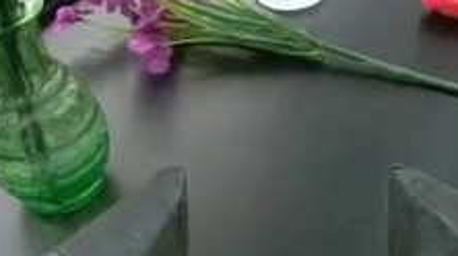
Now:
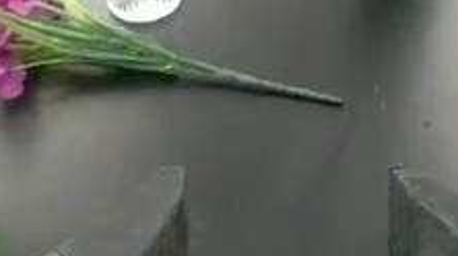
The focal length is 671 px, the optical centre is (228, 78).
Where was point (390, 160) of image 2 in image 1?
out of view
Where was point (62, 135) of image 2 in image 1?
[204, 112]
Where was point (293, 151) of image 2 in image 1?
[445, 145]
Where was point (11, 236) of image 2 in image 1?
hidden
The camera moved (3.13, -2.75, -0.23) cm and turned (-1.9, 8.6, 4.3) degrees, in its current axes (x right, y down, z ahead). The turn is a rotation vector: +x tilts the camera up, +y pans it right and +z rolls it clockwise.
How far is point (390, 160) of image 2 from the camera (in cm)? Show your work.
Same point in image 1: out of view, so can't triangulate
Depth: about 41.9 cm
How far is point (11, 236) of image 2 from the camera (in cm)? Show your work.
Same point in image 1: hidden, so can't triangulate
Depth: about 40.0 cm
